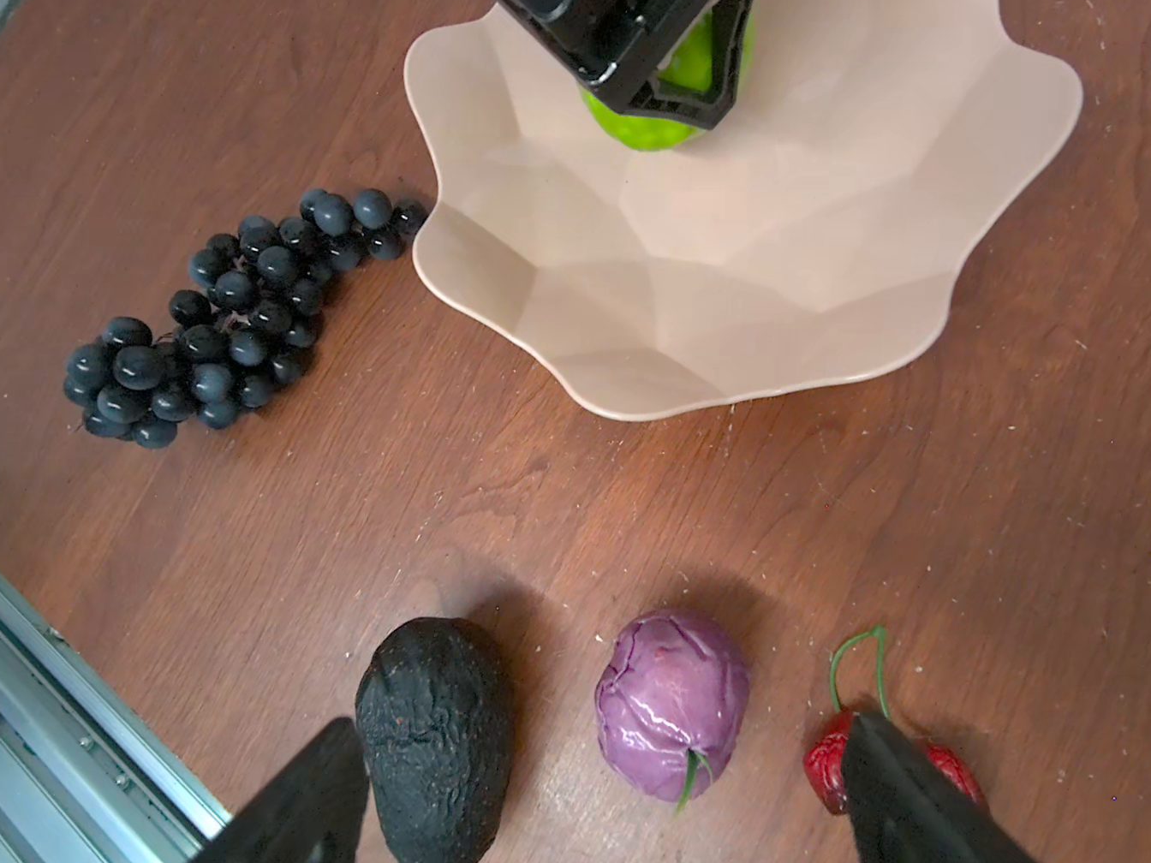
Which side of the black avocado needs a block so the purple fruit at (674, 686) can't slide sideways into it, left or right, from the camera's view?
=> right
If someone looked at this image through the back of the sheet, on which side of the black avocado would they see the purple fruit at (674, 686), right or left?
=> left
